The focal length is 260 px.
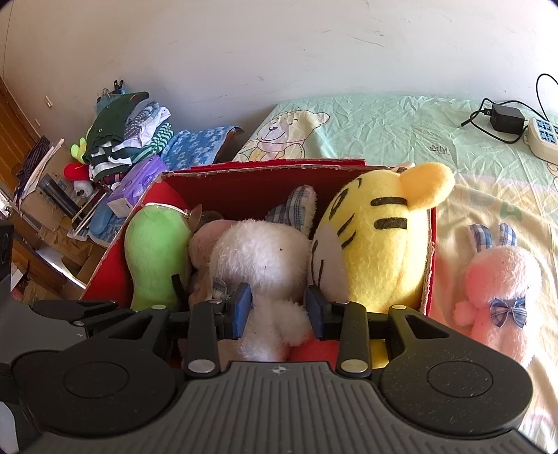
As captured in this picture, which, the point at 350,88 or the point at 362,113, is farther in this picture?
the point at 350,88

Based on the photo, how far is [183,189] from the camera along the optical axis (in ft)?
1.014

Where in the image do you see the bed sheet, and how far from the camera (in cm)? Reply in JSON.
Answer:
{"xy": [384, 126], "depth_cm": 42.9}

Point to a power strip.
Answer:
[541,136]

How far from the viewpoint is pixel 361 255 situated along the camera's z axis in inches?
4.88

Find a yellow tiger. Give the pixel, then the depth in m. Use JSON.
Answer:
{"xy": [380, 244], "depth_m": 0.120}

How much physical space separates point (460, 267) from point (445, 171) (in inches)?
6.67

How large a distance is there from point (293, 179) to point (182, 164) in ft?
1.602

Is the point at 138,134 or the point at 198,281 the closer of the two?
the point at 198,281

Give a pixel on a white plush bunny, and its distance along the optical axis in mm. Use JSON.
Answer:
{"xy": [265, 258], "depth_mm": 163}

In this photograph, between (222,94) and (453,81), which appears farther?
(222,94)

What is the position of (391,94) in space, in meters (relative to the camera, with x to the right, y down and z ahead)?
(0.248, -0.295, 0.492)

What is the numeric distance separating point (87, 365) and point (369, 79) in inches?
24.58

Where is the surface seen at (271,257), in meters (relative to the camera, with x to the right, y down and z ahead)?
(-0.005, 0.019, 0.163)

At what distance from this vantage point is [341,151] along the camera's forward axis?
41.9 centimetres

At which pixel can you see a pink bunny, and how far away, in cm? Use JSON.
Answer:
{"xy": [499, 290], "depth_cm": 15.5}

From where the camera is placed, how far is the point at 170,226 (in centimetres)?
23.5

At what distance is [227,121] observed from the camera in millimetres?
752

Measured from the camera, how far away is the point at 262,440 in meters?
0.034

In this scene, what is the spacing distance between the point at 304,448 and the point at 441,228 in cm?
30.5

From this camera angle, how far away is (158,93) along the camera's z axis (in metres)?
0.737

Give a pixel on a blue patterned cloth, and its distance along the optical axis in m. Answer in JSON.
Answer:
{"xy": [199, 147], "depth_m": 0.642}

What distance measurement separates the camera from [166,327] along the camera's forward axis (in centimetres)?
8.0
